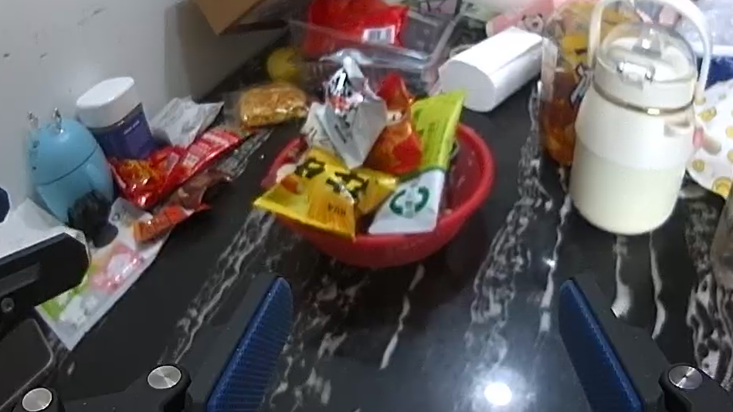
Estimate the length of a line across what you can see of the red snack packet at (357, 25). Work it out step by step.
Physical size: about 12.1 cm
Edges: (315, 26), (405, 24)
Size in pixels = sqrt((405 - 315)^2 + (26 - 24)^2) = 90 px
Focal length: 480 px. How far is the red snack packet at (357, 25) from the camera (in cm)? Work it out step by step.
Distance from the camera = focal length * physical size / size in pixels = 480 * 12.1 / 90 = 64.5 cm
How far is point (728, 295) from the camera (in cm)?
30.5
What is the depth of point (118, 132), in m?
0.443
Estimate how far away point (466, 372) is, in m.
0.282
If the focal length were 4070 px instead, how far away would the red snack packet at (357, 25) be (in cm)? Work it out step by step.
Distance from the camera = focal length * physical size / size in pixels = 4070 * 12.1 / 90 = 547.2 cm
